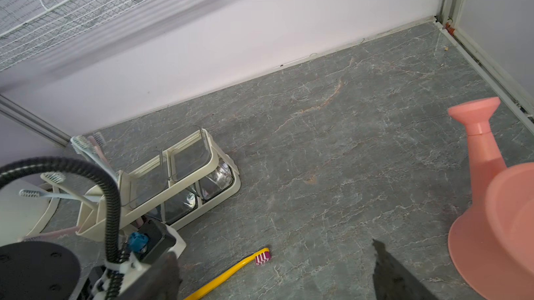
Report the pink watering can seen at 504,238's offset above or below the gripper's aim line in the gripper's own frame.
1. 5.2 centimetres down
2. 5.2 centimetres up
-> 1
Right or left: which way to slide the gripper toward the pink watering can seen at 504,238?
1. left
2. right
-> 2
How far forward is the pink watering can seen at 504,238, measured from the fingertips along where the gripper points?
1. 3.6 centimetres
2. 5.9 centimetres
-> 2
